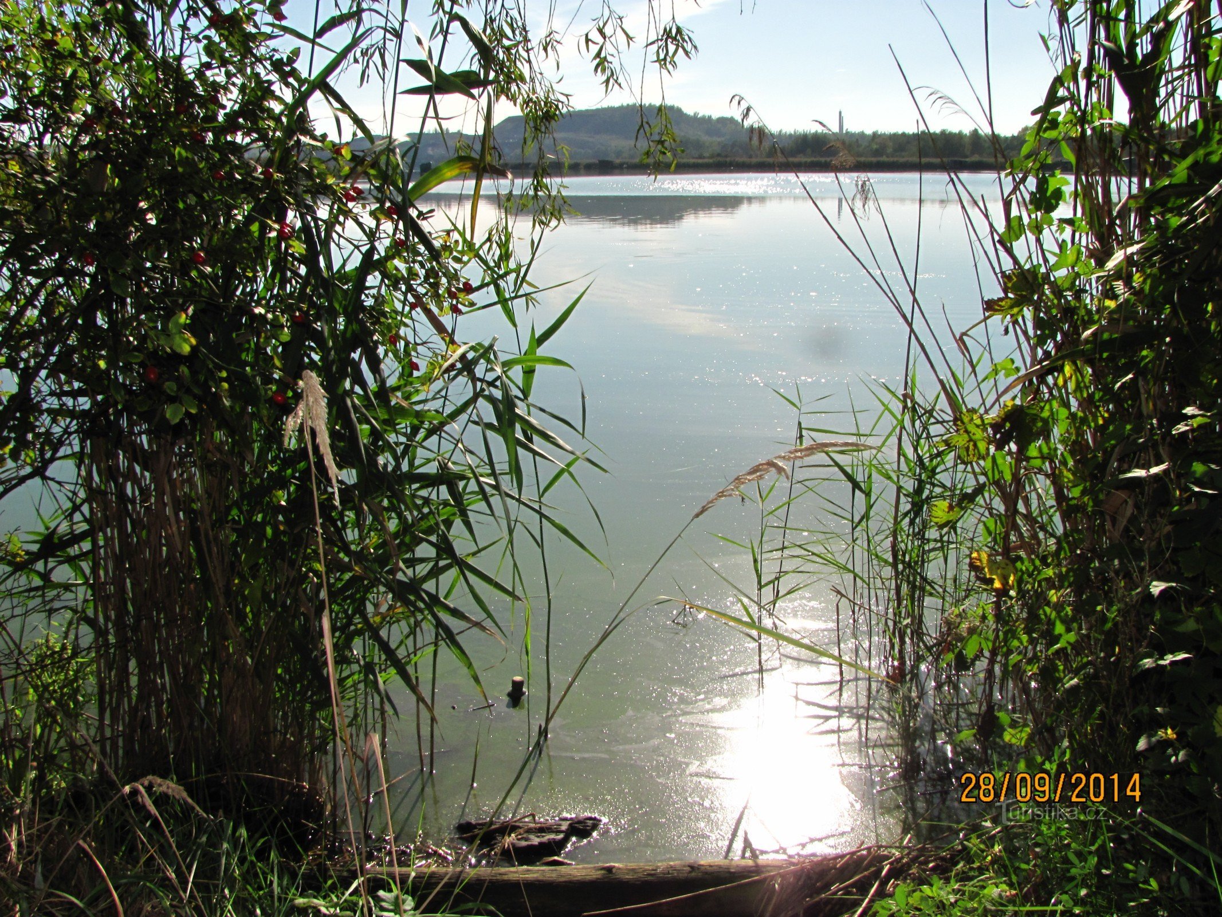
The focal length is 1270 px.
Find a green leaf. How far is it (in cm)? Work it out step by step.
Pixel: (778, 637)
Endpoints: (664, 596), (886, 679)
Span in pixels = sqrt((886 - 664)^2 + (679 - 596)^2) = 237 px
Real span ≈ 40.5 cm
Depth = focal length * real span / span in pixels = 1270 * 40.5 / 237 = 217.0 cm
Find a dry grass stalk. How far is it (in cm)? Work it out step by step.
Pixel: (780, 467)
Endpoints: (692, 516), (865, 443)
Span in pixels = sqrt((865 - 692)^2 + (516 - 443)^2) = 188 px
Real span ≈ 33.2 cm
Depth = focal length * real span / span in pixels = 1270 * 33.2 / 188 = 224.3 cm
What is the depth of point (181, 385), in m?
2.105
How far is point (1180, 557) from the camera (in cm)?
191.2
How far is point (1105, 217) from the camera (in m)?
2.115
